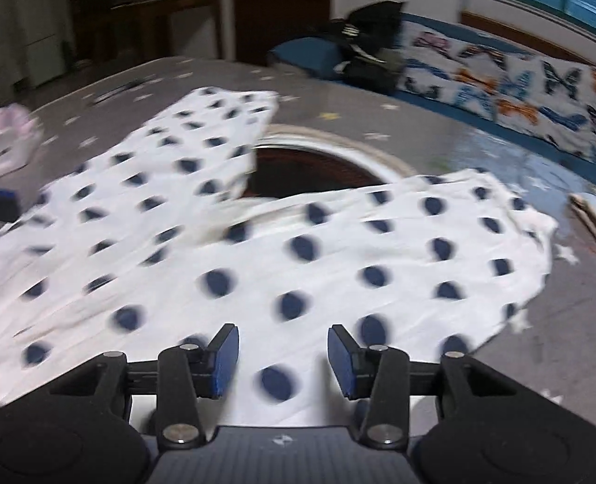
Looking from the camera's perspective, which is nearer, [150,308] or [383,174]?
[150,308]

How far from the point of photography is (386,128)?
0.417 meters

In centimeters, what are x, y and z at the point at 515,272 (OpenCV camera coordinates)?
(16.9, 2.3, 23.0)

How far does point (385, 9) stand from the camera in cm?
155.8

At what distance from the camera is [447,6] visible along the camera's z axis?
152.5cm

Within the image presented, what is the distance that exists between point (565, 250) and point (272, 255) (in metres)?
0.280

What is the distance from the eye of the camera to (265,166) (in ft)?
1.122

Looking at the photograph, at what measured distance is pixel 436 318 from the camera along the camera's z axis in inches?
7.90

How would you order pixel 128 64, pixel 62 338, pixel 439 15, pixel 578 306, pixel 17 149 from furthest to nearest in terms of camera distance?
1. pixel 128 64
2. pixel 439 15
3. pixel 17 149
4. pixel 578 306
5. pixel 62 338

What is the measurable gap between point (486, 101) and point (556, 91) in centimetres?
40.2

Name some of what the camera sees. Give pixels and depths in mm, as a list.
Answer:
- trousers (282, 251): 243 mm

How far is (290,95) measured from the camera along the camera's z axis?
1.603 ft

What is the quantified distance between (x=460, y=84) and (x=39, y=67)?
15.080ft

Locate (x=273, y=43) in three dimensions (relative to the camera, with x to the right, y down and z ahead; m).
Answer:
(-0.177, -1.566, 2.413)

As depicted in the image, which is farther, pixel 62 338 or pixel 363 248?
pixel 363 248

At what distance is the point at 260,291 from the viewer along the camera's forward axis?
0.709ft

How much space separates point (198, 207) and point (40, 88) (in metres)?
4.560

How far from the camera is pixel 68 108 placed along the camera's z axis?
49.4 centimetres
